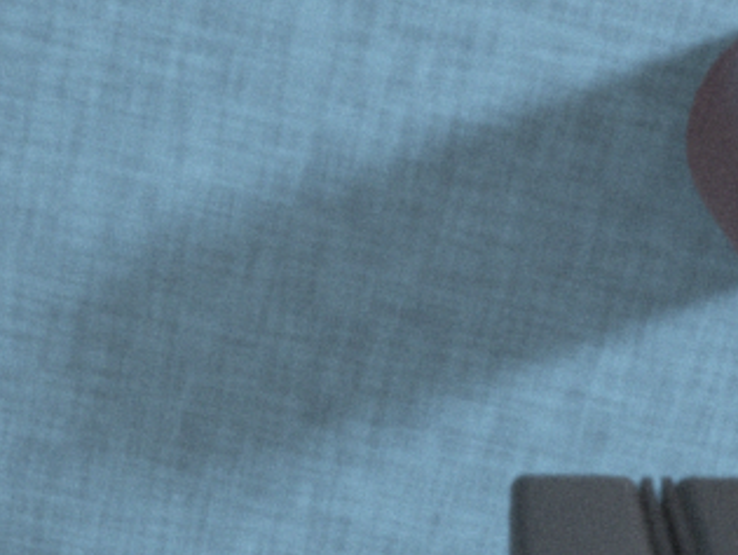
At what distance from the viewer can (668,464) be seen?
0.20 meters

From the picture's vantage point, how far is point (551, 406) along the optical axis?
200 mm

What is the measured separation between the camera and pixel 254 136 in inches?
7.46

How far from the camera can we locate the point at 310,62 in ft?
0.60

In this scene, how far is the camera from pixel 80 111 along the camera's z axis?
192 millimetres

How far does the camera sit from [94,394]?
0.21 meters

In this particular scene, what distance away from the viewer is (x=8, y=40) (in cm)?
18.9

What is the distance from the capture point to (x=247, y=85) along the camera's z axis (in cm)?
18.7

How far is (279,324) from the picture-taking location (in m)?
0.20
